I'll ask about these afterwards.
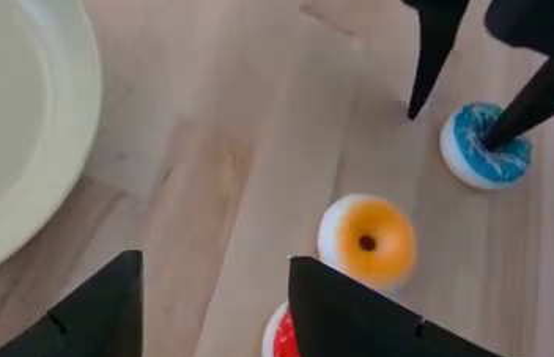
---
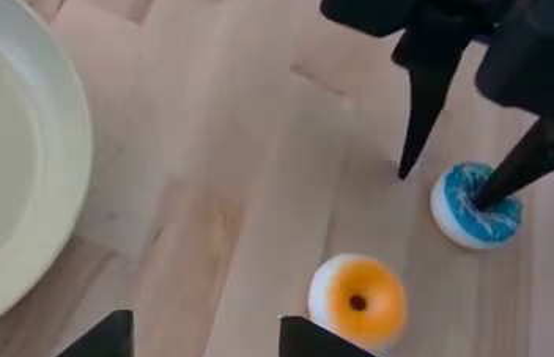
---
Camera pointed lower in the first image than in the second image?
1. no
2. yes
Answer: 2
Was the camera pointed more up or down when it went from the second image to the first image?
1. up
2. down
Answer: 2
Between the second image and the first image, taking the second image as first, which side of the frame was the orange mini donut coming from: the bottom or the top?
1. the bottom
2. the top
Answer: 1
